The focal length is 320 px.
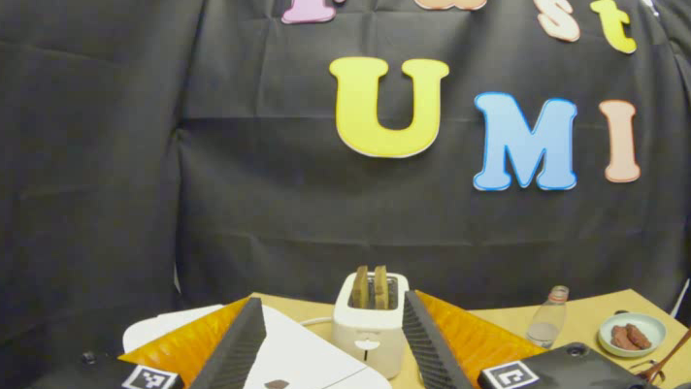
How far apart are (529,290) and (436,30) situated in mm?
971

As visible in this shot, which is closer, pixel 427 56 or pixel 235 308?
pixel 235 308

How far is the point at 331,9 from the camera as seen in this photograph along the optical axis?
83.1 cm

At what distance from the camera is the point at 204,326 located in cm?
11.3

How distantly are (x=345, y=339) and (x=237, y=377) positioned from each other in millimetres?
393

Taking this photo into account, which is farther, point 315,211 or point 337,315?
point 315,211

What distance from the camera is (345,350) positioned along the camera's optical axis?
44.7 centimetres

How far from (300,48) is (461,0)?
1.873 ft

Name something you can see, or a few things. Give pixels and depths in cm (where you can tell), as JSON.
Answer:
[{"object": "small dark button", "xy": [277, 385]}, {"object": "white toaster", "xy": [370, 322], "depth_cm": 44.2}]

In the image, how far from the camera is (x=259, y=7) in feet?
2.826

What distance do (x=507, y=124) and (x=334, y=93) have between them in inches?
20.39

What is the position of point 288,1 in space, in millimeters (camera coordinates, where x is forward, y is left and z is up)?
(845, 190, 739)

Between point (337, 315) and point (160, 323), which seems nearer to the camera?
point (160, 323)

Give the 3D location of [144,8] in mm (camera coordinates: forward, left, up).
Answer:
(650, 641, 652)

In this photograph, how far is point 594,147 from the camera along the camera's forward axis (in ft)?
2.418

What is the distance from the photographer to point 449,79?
80.5 cm

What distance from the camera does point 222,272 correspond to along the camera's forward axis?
925 mm

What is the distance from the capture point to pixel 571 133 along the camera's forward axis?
2.467ft
